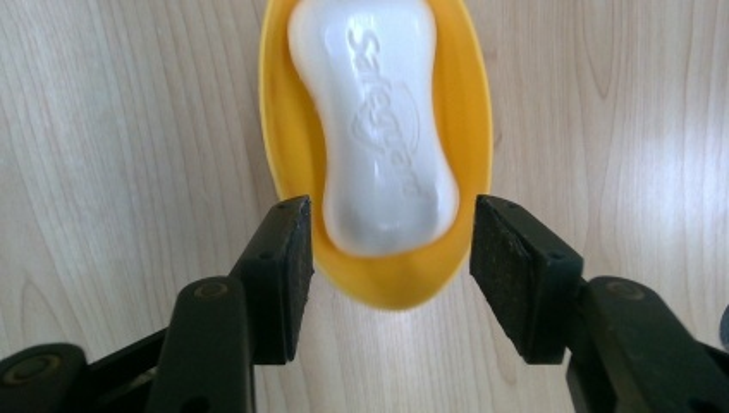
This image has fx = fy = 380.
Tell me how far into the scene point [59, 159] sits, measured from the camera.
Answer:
6.2 in from the camera.
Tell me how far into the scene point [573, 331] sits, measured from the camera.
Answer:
2.8 in from the camera.
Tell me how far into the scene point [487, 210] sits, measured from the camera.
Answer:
3.7 in from the camera.
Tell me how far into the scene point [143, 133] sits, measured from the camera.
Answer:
6.4 in from the camera.
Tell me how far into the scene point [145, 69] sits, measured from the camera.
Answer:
6.2 in from the camera.
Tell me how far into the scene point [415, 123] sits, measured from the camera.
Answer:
4.5 in from the camera.
